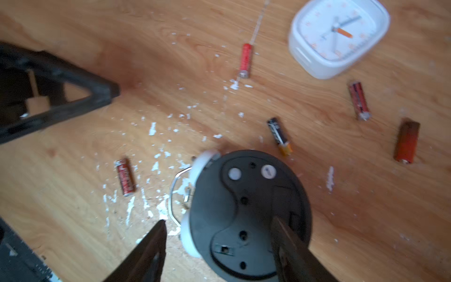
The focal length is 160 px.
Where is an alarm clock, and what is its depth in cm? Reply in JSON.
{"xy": [337, 28], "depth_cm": 19.8}
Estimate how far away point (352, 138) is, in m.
0.207
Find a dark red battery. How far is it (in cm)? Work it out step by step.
Pixel: (246, 53)
Endpoints: (243, 78), (248, 43)
Size in the image = sqrt((248 - 243)^2 + (78 - 43)^2) = 35 px
Real size ≈ 5.0 cm
Depth = focal length * real size / size in the image = 160 * 5.0 / 35 = 22.9 cm
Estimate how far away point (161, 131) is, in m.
0.241
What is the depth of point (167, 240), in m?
0.083
